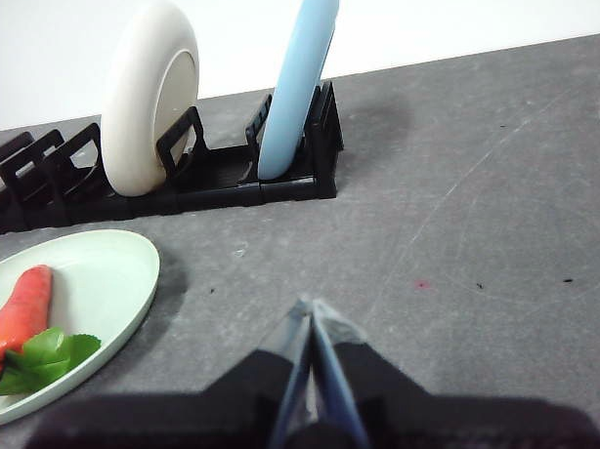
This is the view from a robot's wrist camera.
Operator: What's the camera's distance to the spot at (433, 64)?
Options: 15.1 in | 27.2 in
Robot: 27.2 in
Operator: camera distance: the spot at (301, 379) less than the spot at (311, 280)?
Options: Yes | No
Robot: Yes
Operator: Can you estimate how far the spot at (159, 387) is from the spot at (311, 280)?
Options: 0.5 in | 1.1 in | 4.9 in | 2.3 in
Robot: 4.9 in
Operator: Estimate how far from the lens the spot at (152, 42) is.
Options: 14.9 in | 22.1 in | 10.0 in | 32.8 in
Robot: 14.9 in
Operator: What distance is the spot at (159, 387) from the camera at?
Options: 11.0 in | 21.0 in
Robot: 11.0 in
Operator: how far away is the spot at (267, 127) from the camera in this shot
Options: 3.2 in | 14.6 in | 6.8 in
Robot: 14.6 in
Operator: Along the viewing direction, how far away is the spot at (444, 231)?
Options: 107.5 in | 26.9 in | 13.5 in | 53.8 in
Robot: 13.5 in
